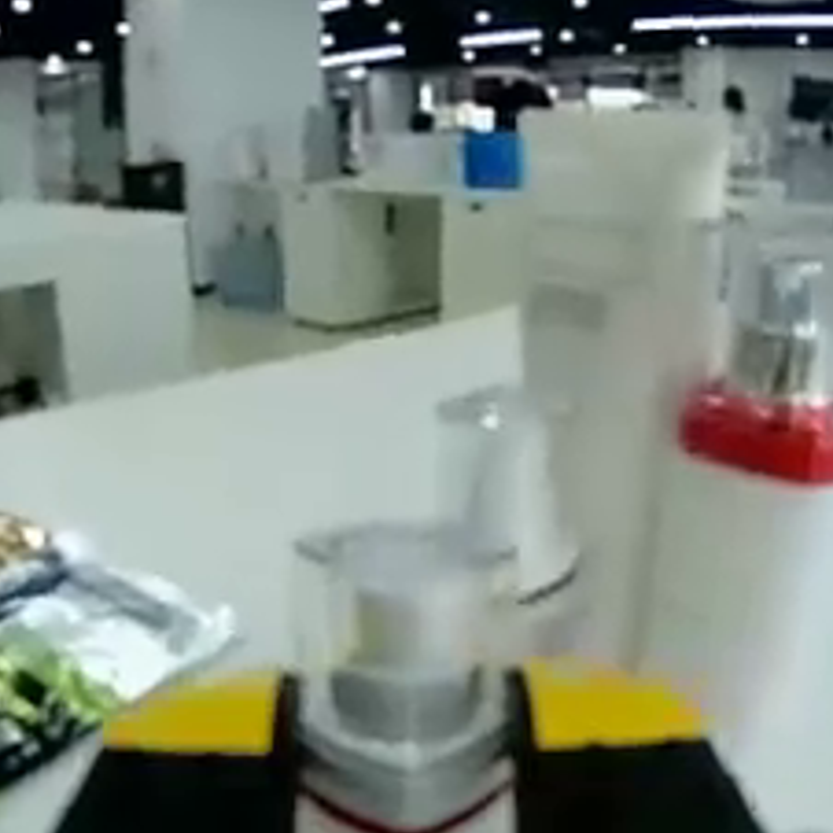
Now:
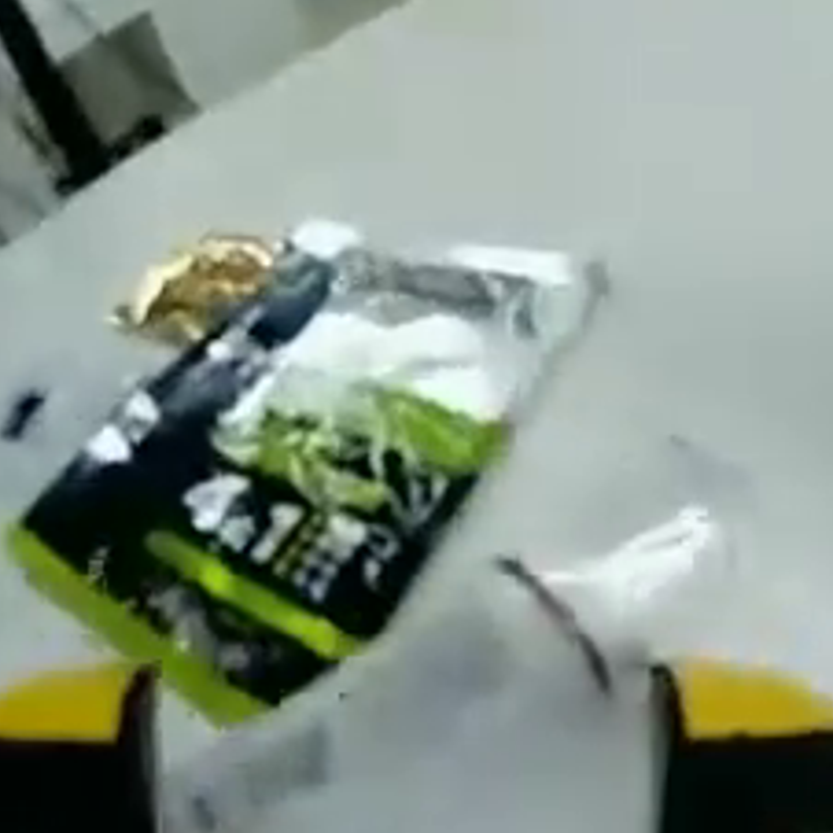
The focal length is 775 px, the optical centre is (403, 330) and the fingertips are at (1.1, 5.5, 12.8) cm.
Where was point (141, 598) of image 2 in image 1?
out of view
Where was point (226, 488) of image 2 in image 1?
out of view
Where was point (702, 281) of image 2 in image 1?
[313, 650]
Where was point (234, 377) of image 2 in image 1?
out of view
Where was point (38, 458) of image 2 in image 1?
out of view
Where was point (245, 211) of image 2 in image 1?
[37, 500]
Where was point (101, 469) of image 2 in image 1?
out of view
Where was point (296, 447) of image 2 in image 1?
out of view
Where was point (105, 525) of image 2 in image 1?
out of view
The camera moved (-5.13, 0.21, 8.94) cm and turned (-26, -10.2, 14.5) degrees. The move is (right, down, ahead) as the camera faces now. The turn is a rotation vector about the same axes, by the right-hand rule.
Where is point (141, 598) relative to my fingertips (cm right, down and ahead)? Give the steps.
Match in image 1: out of view, so can't triangulate
Depth ≈ 17.5 cm
Right of the camera ≈ -6.5 cm
Down from the camera ≈ 6.6 cm
From the fingertips = (right, down, depth) − fingertips = (-6.5, 6.6, 17.5) − (1.1, 5.5, 12.8) = (-7.6, 1.1, 4.7) cm
Between the fingers? no
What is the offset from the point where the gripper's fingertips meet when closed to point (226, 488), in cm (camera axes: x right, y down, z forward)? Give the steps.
Match in image 1: out of view, so can't triangulate
Depth ≈ 19.5 cm
Right of the camera ≈ -4.6 cm
Down from the camera ≈ 4.1 cm
From the fingertips = (right, down, depth) − fingertips = (-4.6, 4.1, 19.5) − (1.1, 5.5, 12.8) = (-5.7, -1.4, 6.7) cm
Between the fingers? no
